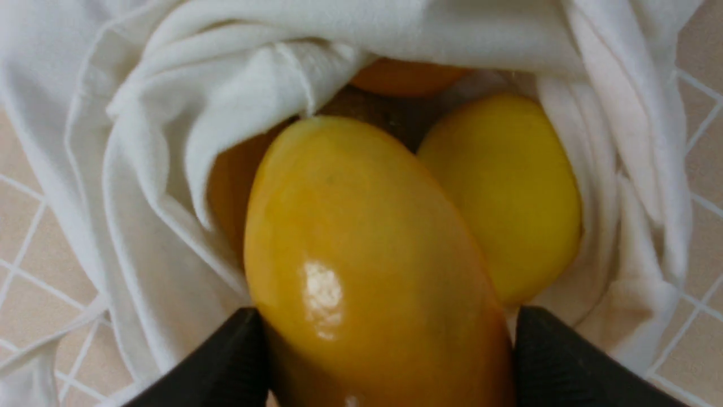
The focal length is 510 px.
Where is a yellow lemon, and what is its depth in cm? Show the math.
Location: (490, 153)
Edge pixels: (464, 105), (561, 272)
Size in the image = √((561 − 464)² + (272 − 105)²) = 193 px
True size ≈ 6.4 cm
Depth = focal length × true size ÷ size in the image = 510 × 6.4 ÷ 193 = 16.9 cm
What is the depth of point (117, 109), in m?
0.149
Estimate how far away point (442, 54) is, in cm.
13.8
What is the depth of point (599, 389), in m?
0.083
